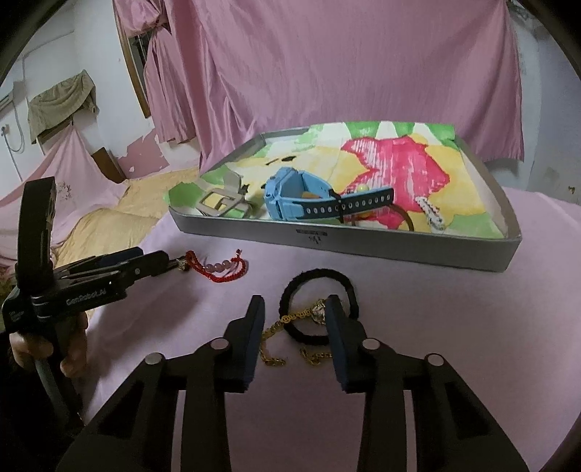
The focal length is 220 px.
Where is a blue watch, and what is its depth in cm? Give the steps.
Location: (285, 189)
Endpoints: (264, 192), (393, 199)
Apparent size = sqrt((393 - 264)**2 + (199 - 192)**2) = 129 px
Real size ~ 11.1 cm
Distance = focal length * real size / apparent size = 220 * 11.1 / 129 = 18.9 cm
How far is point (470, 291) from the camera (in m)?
0.121
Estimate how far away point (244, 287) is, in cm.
17.2
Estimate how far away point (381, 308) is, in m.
0.134
